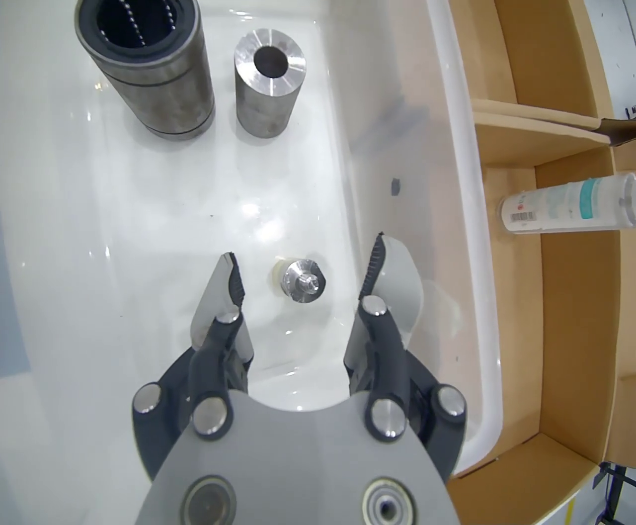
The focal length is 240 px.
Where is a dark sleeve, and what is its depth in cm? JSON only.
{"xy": [144, 64], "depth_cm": 9.2}
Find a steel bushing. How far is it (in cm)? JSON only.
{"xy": [269, 74], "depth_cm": 13.4}
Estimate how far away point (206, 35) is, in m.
0.162
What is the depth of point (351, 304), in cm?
19.5
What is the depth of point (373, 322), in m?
0.083
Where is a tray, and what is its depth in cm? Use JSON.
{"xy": [457, 124], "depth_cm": 9.6}
